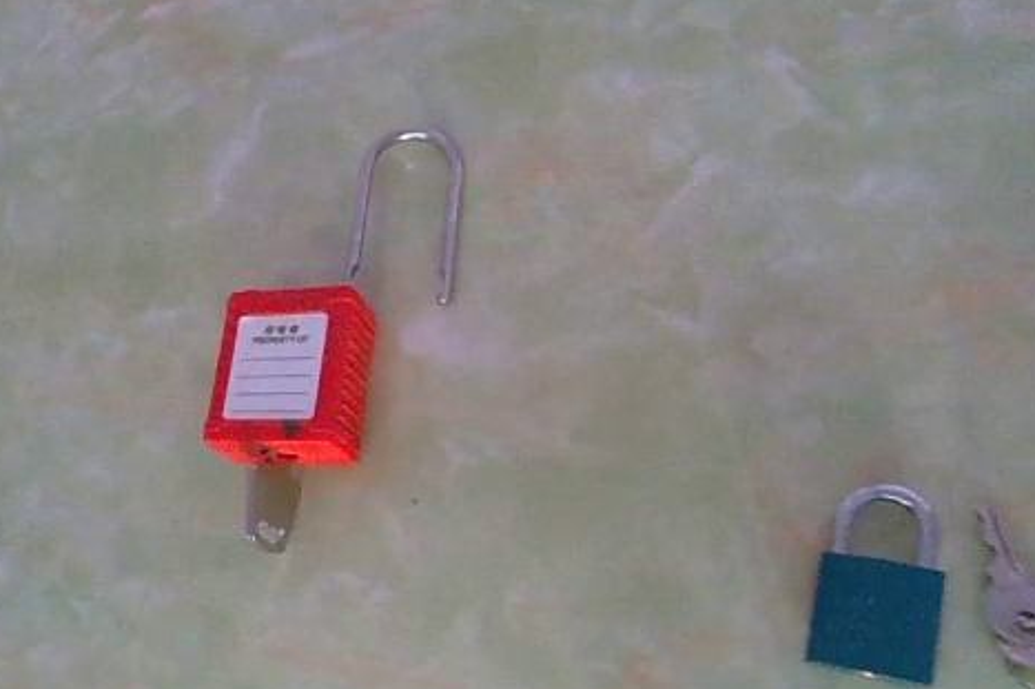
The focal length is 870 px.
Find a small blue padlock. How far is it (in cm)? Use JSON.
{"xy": [876, 625], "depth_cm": 17.9}
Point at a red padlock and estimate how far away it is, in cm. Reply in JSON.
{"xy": [293, 360], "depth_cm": 23.0}
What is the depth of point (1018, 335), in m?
0.195
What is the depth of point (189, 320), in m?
0.271
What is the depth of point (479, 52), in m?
0.263
